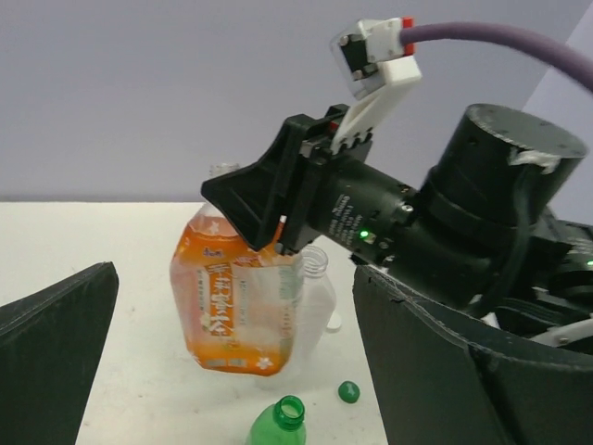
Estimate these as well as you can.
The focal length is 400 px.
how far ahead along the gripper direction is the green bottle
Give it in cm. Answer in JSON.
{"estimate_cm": 1.6}

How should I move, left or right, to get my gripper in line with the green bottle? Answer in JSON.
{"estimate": "right"}

